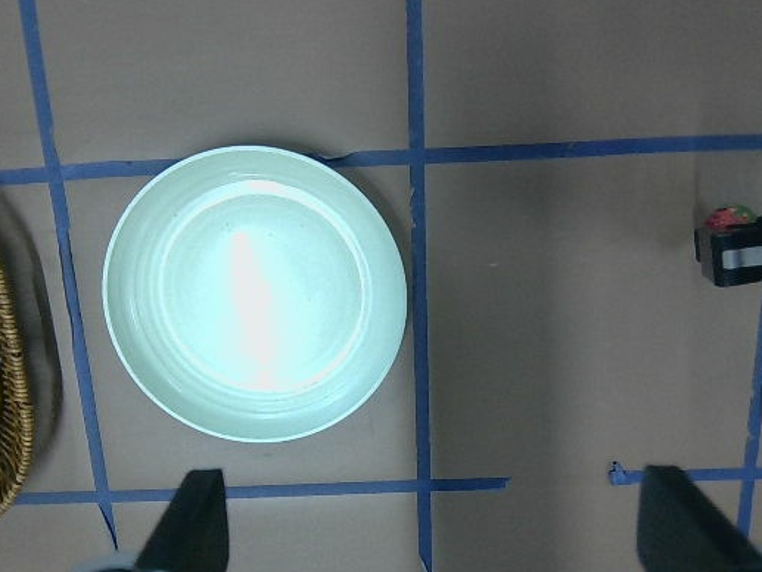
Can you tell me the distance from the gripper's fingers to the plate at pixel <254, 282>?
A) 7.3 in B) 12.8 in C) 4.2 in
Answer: B
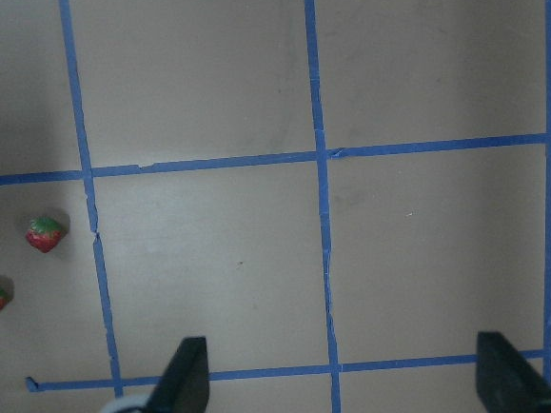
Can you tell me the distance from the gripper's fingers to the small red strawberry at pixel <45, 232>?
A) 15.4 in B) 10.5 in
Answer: A
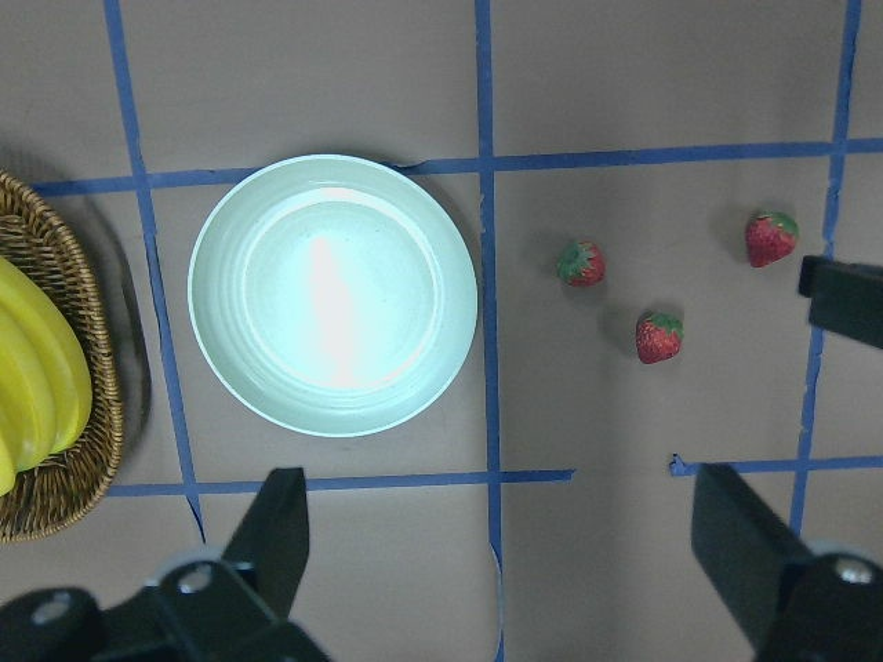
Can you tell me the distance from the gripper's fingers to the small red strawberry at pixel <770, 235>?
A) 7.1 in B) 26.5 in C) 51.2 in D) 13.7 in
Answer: D
